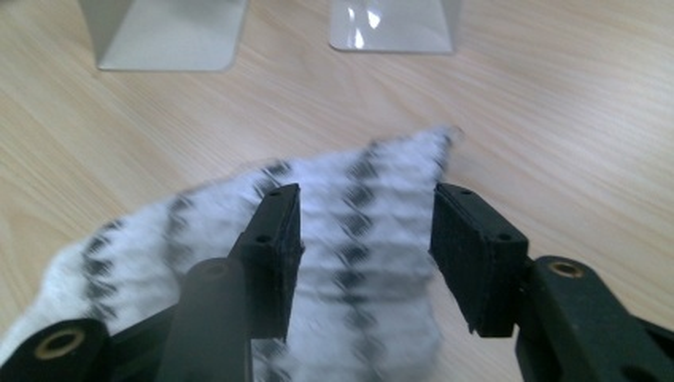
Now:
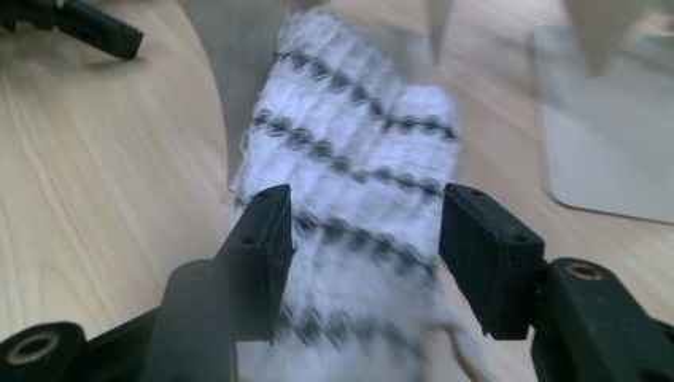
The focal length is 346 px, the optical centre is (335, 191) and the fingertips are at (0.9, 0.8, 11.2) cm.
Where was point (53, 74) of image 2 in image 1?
out of view
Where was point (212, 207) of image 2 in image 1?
[86, 81]
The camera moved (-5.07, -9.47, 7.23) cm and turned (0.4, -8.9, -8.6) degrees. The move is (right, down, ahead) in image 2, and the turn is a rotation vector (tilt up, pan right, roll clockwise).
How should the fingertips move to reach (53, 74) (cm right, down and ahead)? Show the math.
In image 1: out of view, so can't triangulate
Depth ≈ 22.0 cm
Right of the camera ≈ -18.1 cm
Down from the camera ≈ -7.6 cm
Offset = (right, down, depth) − fingertips = (-18.1, -7.6, 22.0) − (0.9, 0.8, 11.2) = (-19.0, -8.4, 10.8) cm
Would closing now pinch that exact spot? no
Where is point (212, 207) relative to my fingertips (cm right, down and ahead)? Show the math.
In image 1: (86, 81)
Lens distortion: small
Without the rotation = (86, 81) rotated by (-0.4, 8.9, 8.6) degrees = (177, 64)
Shift in y = 64 − 207 = -143 px
Pixels from centre = 64 − 191 = -127 px
Depth = (focal length × move down − pixels from centre × move ahead) / shift = (346 × (-9.47) − (-127) × 7.23) / (-143) = (-3276.62 − (-918.21)) / (-143) = -2358.41 / (-143) = 16.5 cm
Right of the camera = (x − centre x) × depth / focal length = (212 − 335) × 16.5 / 346 = -5.9 cm
Down from the camera = (y − centre y) × depth / focal length = (207 − 191) × 16.5 / 346 = 0.8 cm
Offset = (right, down, depth) − fingertips = (-5.9, 0.8, 16.5) − (0.9, 0.8, 11.2) = (-6.8, 0.0, 5.3) cm
Would closing now pinch that exact spot? no
